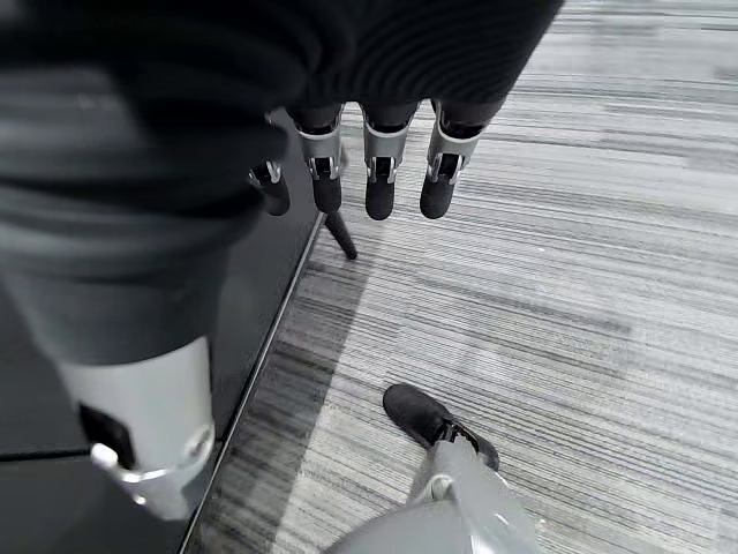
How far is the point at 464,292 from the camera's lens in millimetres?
629

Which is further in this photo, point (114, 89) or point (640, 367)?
point (640, 367)

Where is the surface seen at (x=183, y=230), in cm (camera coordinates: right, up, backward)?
(-3.0, 1.1, -6.4)

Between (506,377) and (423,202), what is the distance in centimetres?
48.1

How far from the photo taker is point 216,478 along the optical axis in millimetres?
405

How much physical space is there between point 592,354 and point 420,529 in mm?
490

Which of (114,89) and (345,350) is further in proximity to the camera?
(345,350)

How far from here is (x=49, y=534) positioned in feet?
0.80

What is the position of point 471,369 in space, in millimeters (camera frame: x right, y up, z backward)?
(188, -120, -581)

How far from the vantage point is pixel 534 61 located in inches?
30.03

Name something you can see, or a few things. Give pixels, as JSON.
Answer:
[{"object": "striped floor", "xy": [554, 267]}]

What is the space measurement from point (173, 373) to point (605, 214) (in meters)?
0.72

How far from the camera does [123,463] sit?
81 millimetres

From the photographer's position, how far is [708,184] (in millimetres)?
587

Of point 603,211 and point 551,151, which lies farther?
point 551,151

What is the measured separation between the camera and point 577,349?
1.812ft

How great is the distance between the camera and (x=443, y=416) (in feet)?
1.78

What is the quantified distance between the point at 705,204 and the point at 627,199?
0.11m
